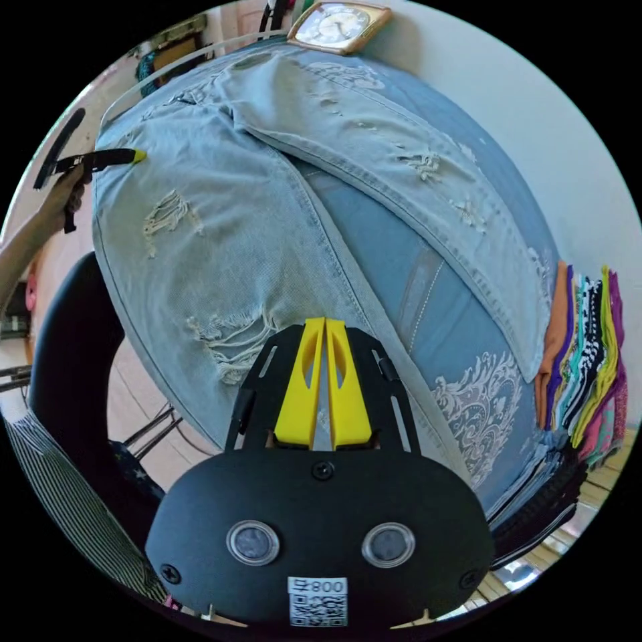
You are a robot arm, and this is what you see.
**Question:** Which is the more distant of the point at x=348, y=390 and the point at x=292, y=468?
**Answer:** The point at x=348, y=390 is more distant.

**Question:** Tell me which of the point at x=381, y=422 and the point at x=325, y=486 is more distant from the lens.
**Answer:** The point at x=381, y=422.

**Question:** What's the depth to the point at x=286, y=490?
**Answer:** Depth: 3.9 centimeters.

**Question:** How far back from the lens is the point at x=317, y=471?
**Answer:** I'd estimate 4.6 centimeters.

